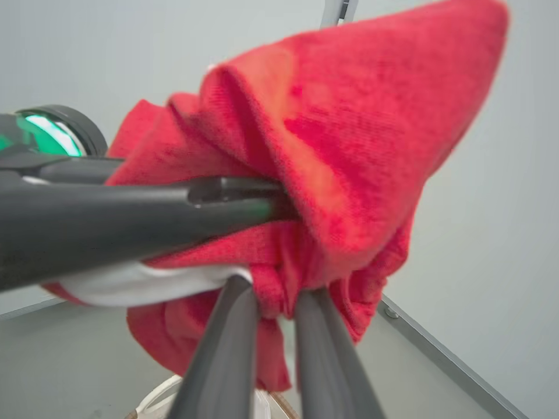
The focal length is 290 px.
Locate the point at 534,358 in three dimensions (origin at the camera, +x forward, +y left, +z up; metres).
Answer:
(0.504, -0.449, -0.262)

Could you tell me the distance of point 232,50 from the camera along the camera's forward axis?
49.4cm

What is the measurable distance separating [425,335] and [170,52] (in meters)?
0.760

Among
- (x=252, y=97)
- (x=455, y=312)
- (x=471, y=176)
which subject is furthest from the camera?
(x=455, y=312)

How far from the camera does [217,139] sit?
0.074 metres

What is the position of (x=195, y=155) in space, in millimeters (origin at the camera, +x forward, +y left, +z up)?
(77, 23, 15)

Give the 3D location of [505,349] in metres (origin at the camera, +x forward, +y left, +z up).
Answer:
(0.536, -0.420, -0.261)

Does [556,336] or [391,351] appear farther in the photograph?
[391,351]

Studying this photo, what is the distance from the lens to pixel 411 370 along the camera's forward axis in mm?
668

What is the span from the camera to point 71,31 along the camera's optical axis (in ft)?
1.130

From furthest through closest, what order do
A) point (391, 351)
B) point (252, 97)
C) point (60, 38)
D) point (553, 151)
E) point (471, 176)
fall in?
point (391, 351), point (471, 176), point (553, 151), point (60, 38), point (252, 97)

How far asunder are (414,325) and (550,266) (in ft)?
0.967

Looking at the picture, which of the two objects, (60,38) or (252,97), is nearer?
(252,97)

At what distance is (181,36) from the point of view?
1.416ft

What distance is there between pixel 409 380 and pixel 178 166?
76.1cm

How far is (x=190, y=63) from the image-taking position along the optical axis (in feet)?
1.509

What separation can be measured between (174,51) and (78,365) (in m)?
0.572

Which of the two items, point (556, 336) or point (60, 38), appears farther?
point (556, 336)

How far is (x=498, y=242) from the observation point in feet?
1.686

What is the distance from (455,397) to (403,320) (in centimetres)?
19.0

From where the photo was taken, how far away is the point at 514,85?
450mm

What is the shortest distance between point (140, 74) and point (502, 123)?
22.99 inches

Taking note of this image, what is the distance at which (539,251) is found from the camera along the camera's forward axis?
0.473 metres
